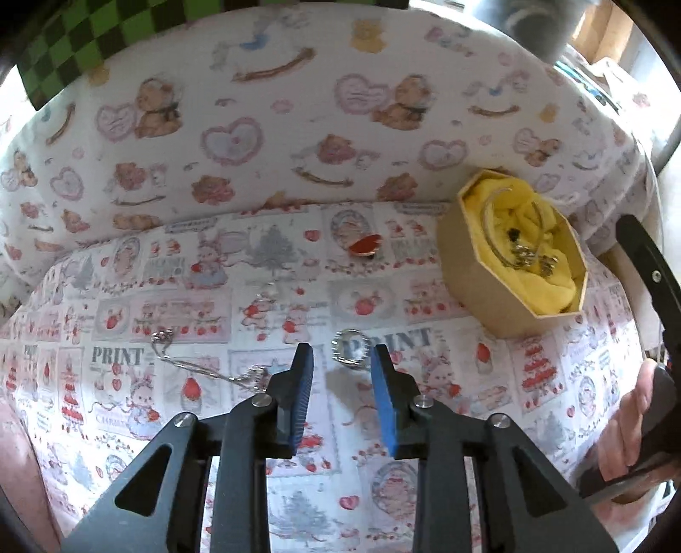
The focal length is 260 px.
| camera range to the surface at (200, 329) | 137 mm |
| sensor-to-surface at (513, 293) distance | 118 mm |
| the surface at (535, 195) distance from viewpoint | 156 mm |
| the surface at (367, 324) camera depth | 149 mm |
